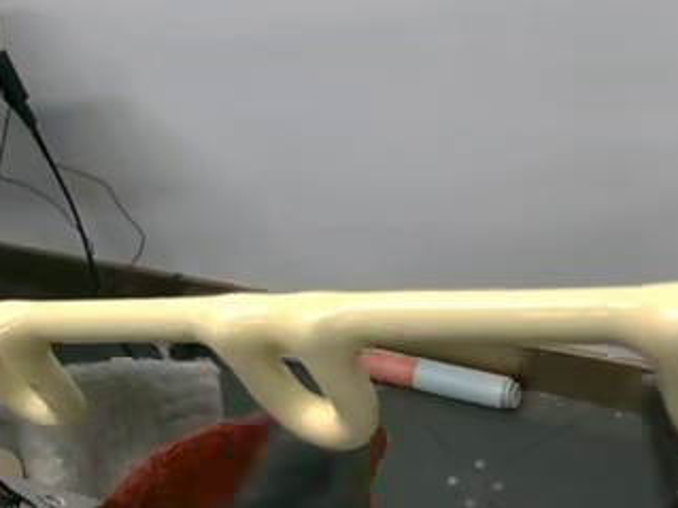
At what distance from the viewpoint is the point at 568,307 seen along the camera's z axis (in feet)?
0.19

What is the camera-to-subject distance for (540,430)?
104.2 centimetres

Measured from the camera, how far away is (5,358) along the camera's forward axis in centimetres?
8.6

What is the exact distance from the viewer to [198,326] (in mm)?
73

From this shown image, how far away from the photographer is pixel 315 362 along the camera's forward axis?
6.9cm

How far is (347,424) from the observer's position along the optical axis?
2.99 inches

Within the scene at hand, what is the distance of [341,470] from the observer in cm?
7.7

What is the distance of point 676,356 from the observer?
0.185 feet
